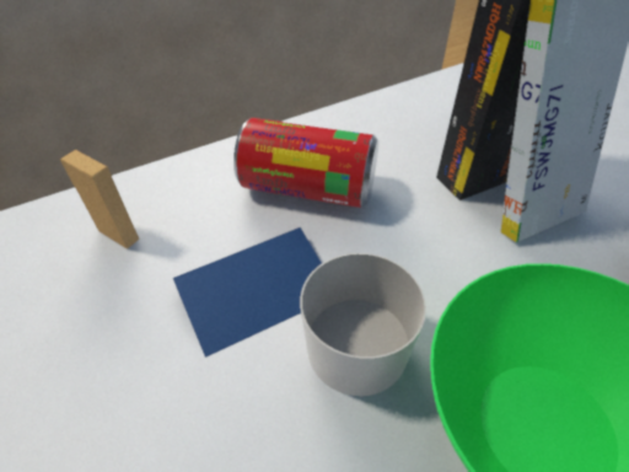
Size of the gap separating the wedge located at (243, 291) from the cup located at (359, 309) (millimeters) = 9
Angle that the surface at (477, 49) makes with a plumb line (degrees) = 0
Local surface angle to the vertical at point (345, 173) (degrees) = 32
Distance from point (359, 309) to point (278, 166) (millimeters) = 141
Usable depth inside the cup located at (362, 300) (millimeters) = 52
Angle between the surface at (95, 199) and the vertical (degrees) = 0
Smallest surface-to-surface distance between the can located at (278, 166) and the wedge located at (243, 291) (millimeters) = 33
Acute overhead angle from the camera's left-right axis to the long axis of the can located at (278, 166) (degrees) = 14
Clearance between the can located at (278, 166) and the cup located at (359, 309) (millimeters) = 87
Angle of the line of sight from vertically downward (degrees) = 42
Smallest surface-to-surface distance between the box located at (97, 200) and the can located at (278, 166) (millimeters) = 97
